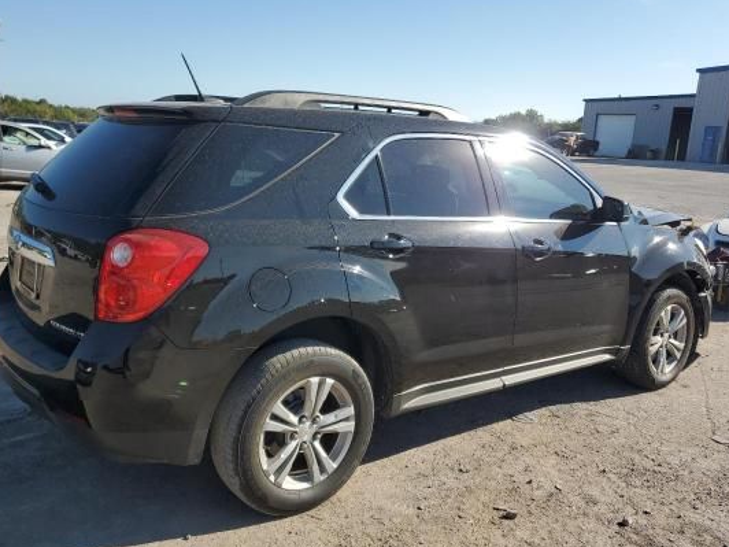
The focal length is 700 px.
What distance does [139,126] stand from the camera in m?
3.19

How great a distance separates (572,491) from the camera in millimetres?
3523

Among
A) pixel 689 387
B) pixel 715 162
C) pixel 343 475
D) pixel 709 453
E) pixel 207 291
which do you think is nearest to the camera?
pixel 207 291

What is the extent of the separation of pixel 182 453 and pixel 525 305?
6.80 ft

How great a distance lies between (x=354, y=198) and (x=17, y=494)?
82.0 inches

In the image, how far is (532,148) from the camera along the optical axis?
4277 mm

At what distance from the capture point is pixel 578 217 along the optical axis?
14.4ft

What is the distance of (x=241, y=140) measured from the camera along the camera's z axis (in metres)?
3.06

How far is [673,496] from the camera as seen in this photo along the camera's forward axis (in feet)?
11.6

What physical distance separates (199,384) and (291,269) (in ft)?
2.01

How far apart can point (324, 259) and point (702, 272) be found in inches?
135

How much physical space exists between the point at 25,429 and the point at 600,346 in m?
3.51

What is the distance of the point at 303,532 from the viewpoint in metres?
3.05

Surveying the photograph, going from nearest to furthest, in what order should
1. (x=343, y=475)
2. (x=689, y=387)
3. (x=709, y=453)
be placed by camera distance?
(x=343, y=475)
(x=709, y=453)
(x=689, y=387)

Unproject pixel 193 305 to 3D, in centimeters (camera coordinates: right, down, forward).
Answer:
(-67, 12, 273)

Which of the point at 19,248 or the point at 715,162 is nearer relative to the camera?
the point at 19,248

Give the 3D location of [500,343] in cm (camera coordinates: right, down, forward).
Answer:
(76, 39, 390)

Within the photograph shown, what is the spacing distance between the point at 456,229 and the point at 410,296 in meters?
0.51

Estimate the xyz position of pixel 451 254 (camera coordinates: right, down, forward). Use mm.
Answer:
(440, -97, 3566)

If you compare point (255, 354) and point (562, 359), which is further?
point (562, 359)

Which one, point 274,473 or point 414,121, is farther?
point 414,121

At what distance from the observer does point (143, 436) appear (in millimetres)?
2761

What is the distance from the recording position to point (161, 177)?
2859mm
